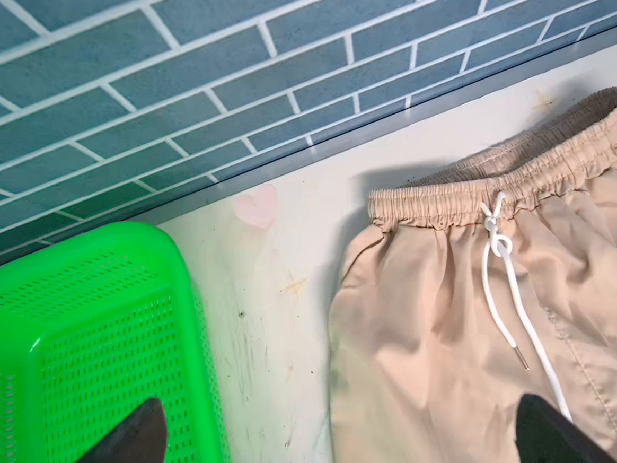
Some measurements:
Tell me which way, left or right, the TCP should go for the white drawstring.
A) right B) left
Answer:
A) right
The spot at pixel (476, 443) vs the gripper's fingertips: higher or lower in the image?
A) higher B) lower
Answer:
B) lower
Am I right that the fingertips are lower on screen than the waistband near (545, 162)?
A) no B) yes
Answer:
B) yes
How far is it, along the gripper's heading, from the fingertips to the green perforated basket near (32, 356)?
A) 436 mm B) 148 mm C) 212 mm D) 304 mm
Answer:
C) 212 mm
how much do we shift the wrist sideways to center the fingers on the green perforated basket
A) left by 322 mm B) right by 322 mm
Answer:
A) left by 322 mm
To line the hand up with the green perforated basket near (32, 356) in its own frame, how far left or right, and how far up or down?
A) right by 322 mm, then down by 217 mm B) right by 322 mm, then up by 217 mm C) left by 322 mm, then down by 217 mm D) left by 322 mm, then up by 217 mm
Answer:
C) left by 322 mm, then down by 217 mm
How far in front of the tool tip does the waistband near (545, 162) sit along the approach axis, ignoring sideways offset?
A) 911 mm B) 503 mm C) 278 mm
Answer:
C) 278 mm
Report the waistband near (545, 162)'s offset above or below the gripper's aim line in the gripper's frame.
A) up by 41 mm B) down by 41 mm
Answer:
B) down by 41 mm
